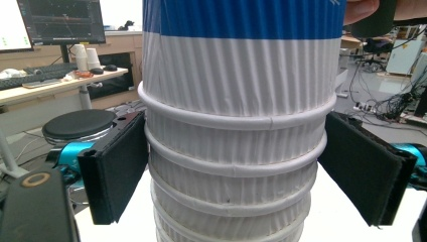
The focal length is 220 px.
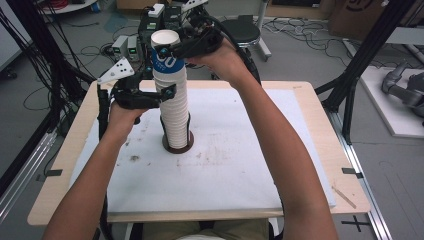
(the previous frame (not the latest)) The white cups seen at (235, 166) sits 6.5 cm from the camera.
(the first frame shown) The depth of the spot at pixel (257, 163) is 6.7 cm.
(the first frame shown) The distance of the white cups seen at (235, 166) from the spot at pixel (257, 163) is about 0.7 cm.
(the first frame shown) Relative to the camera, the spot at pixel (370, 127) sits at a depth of 223.6 cm.
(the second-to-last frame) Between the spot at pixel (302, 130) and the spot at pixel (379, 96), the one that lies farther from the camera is the spot at pixel (379, 96).
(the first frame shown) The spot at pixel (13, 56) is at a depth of 170.7 cm.
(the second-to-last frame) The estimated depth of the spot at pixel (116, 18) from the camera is 260.2 cm.
